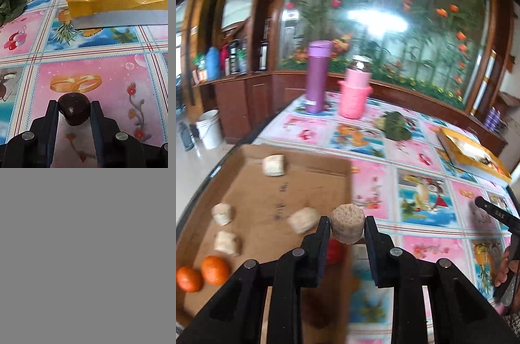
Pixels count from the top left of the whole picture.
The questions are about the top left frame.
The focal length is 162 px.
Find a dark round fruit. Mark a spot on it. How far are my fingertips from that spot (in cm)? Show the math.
Where the fingertips would meet: pixel (73, 107), depth ≈ 12.9 cm
Dark round fruit: pixel (75, 112), depth ≈ 12.0 cm
Ahead = object depth − fingertip depth = 12.0 − 12.9 = -0.9 cm
Right of the fingertips ≈ 0.1 cm
Down from the fingertips ≈ 0.2 cm
Straight-line distance = √(ahead² + right² + down²) = √((-0.9)² + 0.1² + 0.2²) = 0.9 cm
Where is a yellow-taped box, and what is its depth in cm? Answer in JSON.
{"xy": [148, 8], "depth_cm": 18.4}
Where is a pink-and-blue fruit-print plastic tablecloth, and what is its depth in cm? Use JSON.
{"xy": [101, 50], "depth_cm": 19.5}
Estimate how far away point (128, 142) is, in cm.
6.8
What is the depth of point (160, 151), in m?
0.062
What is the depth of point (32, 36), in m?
0.247
